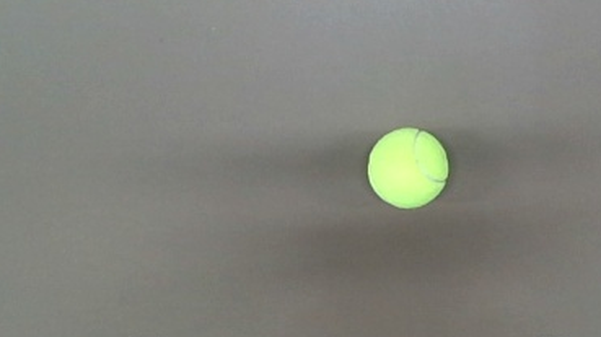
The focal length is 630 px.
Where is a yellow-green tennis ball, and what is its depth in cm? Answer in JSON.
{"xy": [409, 157], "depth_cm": 49.6}
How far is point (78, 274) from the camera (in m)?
0.57
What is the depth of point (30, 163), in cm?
55.8
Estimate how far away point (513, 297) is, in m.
0.57
